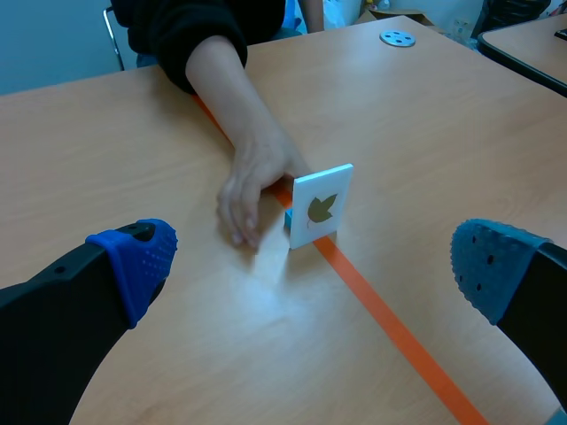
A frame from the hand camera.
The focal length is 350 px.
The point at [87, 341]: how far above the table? approximately 22.0 centimetres
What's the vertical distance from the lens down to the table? approximately 30.1 centimetres
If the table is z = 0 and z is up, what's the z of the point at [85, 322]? approximately 22.3 centimetres
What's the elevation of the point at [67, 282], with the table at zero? approximately 23.3 centimetres
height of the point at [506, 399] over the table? approximately 0.0 centimetres
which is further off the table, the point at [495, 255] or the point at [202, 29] the point at [495, 255]
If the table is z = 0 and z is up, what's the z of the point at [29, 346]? approximately 23.3 centimetres
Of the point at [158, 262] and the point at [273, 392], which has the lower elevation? the point at [273, 392]
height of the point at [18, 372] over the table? approximately 23.3 centimetres
